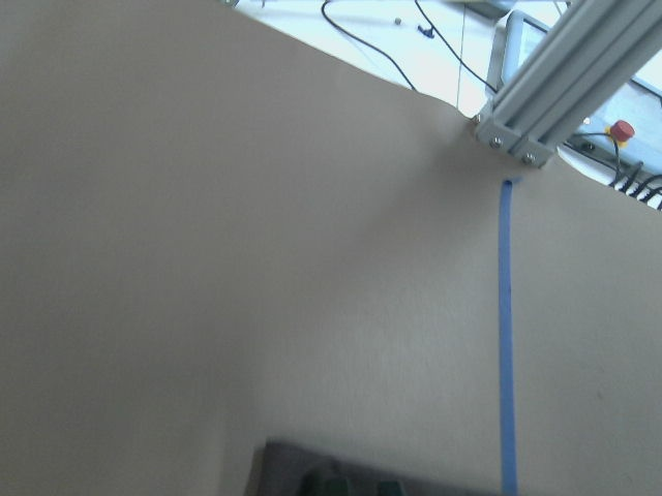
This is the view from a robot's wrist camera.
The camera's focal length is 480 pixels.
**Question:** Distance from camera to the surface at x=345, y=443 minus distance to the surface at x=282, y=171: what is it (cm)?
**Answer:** -7.7 cm

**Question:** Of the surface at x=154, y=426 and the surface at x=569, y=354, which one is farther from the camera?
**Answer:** The surface at x=569, y=354

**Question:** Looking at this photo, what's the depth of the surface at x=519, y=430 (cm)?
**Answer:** 28.7 cm

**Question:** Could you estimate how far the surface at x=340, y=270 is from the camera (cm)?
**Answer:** 30.0 cm

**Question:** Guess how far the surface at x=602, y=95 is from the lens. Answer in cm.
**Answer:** 35.3 cm

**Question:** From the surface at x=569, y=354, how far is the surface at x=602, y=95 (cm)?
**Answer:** 19.1 cm

